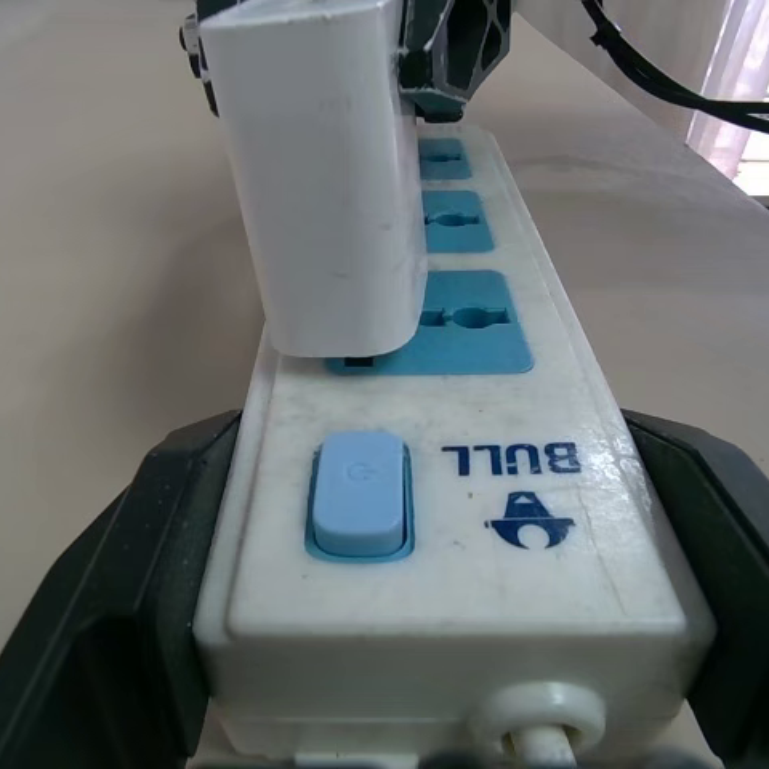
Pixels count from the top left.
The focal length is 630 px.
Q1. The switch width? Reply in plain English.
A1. roughly 12 mm

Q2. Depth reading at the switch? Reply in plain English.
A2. Close to 75 mm.

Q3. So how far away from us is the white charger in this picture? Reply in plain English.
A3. Roughly 77 mm.

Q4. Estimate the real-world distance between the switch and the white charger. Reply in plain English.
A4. About 39 mm, straight-line.

